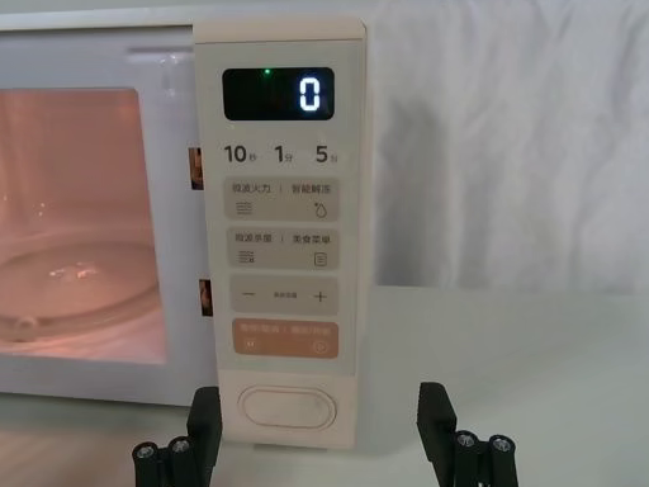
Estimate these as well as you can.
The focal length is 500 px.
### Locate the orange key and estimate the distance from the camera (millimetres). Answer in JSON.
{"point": [285, 337], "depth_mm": 280}

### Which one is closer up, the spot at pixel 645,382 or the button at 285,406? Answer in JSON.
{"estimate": "button at 285,406"}

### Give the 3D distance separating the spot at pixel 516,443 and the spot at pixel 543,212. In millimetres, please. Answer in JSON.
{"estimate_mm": 355}

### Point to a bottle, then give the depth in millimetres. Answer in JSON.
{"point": null, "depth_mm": null}

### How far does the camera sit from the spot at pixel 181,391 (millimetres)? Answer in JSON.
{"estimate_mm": 327}

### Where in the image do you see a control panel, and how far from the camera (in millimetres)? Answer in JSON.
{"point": [280, 232], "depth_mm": 259}

